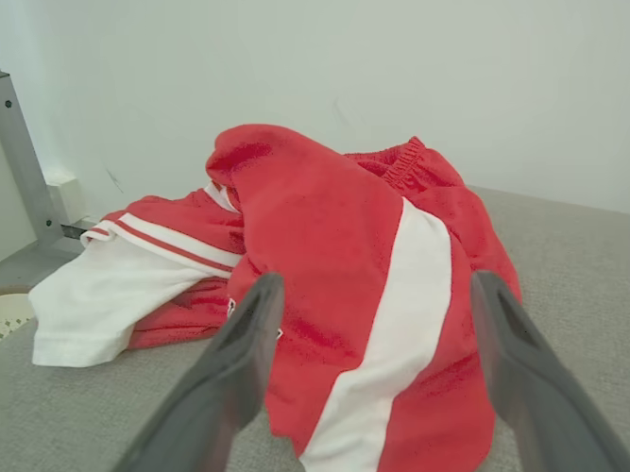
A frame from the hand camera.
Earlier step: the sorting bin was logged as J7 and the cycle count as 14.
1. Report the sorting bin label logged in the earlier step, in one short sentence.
The sorting bin was logged as J7.
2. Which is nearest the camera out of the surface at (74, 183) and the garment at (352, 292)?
The garment at (352, 292).
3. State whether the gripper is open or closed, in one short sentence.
The gripper is open.
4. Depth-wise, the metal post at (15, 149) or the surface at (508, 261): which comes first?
The surface at (508, 261).
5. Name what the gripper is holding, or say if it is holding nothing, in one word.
Nothing
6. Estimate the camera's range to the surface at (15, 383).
27.6cm.
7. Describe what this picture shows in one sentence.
Red and white clothing lies crumpled on a grey surface in front of a pale wall, with two blurry grey gripper fingers in the foreground.
